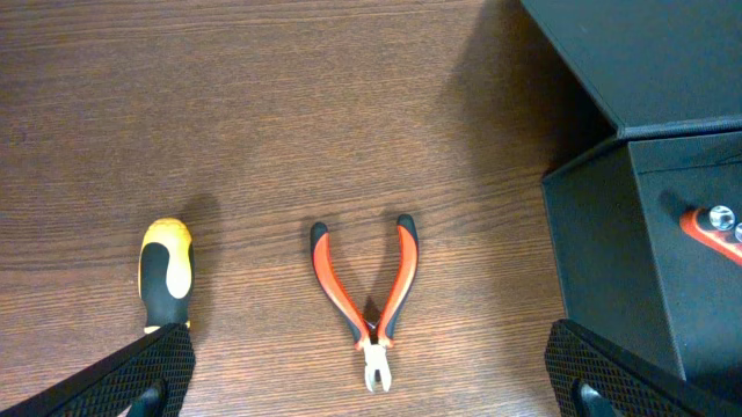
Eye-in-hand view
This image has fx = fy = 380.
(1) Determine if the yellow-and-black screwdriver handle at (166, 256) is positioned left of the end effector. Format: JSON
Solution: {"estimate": true}
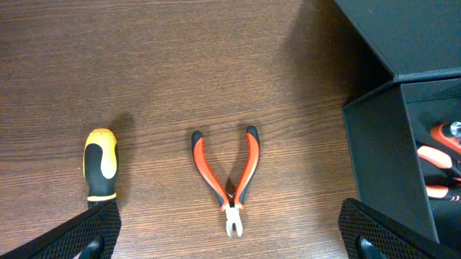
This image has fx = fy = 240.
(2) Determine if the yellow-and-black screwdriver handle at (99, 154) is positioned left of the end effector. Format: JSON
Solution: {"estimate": true}
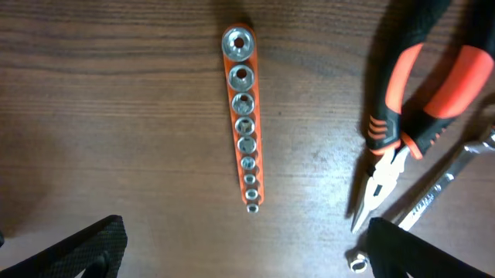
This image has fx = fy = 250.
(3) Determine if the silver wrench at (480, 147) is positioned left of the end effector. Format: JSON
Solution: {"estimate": false}
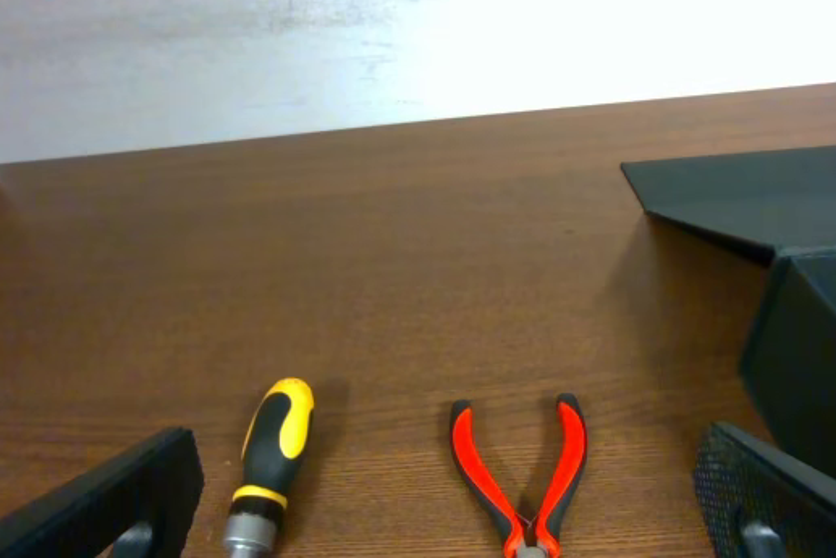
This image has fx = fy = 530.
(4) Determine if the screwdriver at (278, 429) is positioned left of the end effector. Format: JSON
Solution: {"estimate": true}
